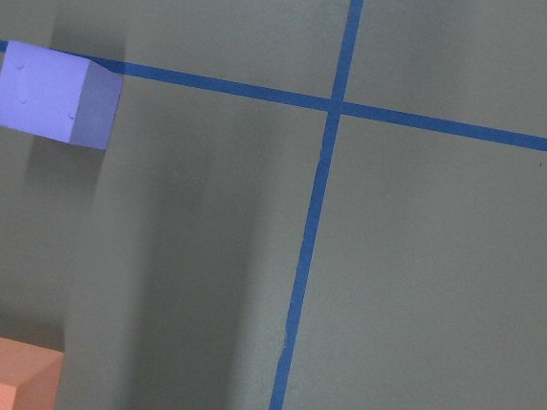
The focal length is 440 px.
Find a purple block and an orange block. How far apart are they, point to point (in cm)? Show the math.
Purple block: pixel (54, 95), depth ~ 30.5 cm
Orange block: pixel (10, 376), depth ~ 31.4 cm
Offset across the image ~ 20.2 cm
Depth offset = 31.4 - 30.5 = 0.9 cm
Total distance = sqrt(offset across the image**2 + depth offset**2) = sqrt(20.2**2 + 0.9**2) = 20.2 cm
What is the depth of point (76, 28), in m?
0.366
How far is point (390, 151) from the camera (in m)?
0.352
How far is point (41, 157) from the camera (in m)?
0.367
